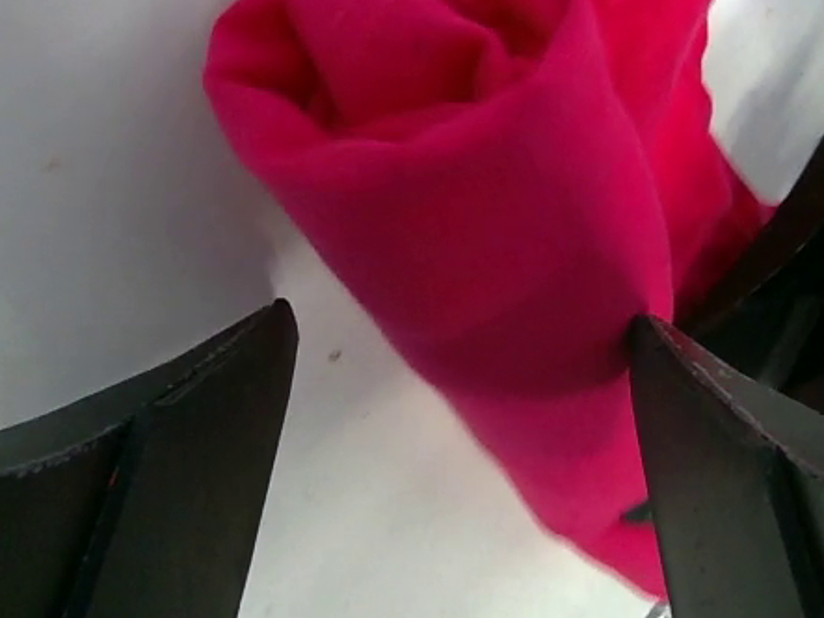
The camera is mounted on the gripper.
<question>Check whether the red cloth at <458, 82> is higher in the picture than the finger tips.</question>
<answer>Yes.</answer>
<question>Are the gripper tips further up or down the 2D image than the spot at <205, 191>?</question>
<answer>In the 2D image, the gripper tips appear further down.</answer>
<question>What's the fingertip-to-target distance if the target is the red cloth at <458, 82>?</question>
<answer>About 0.05 metres straight-line.</answer>
